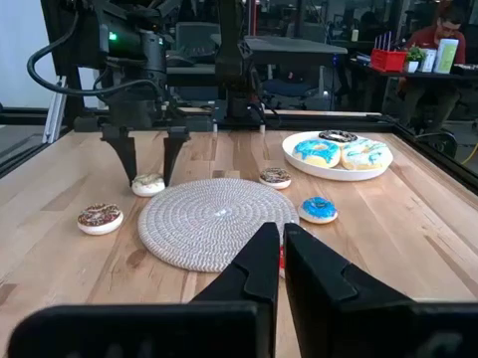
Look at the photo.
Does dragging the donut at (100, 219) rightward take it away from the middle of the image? no
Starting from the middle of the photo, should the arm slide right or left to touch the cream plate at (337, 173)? right
